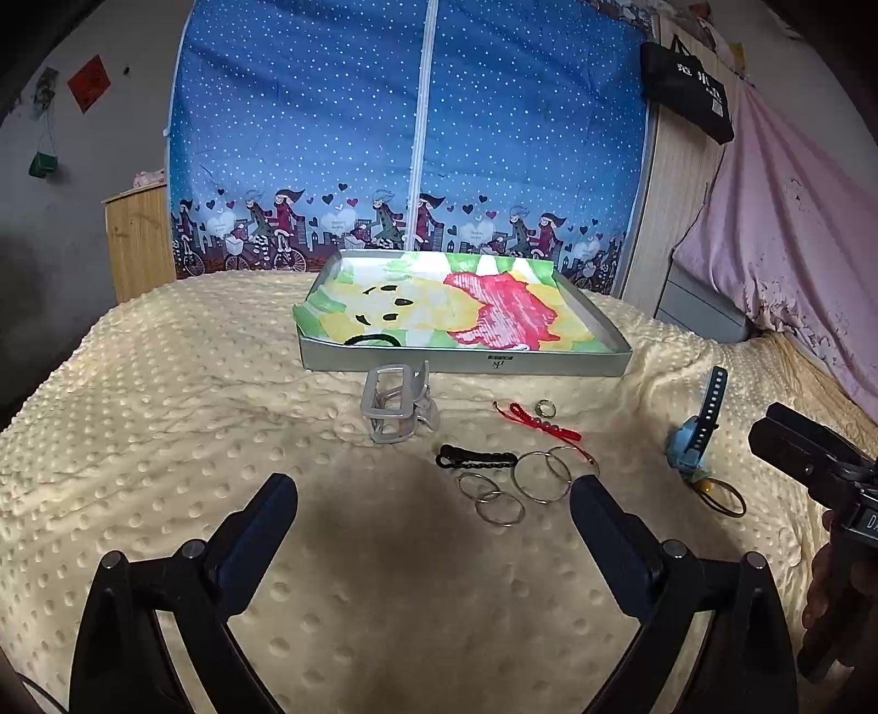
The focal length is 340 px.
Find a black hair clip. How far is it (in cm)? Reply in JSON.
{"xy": [474, 458], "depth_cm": 23.2}
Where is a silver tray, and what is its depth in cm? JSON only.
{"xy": [465, 362], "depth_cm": 30.5}
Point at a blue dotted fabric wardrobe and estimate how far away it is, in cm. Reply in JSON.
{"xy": [416, 136], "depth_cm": 72.1}
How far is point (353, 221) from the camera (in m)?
0.824
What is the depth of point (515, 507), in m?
0.200
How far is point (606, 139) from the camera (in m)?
0.737
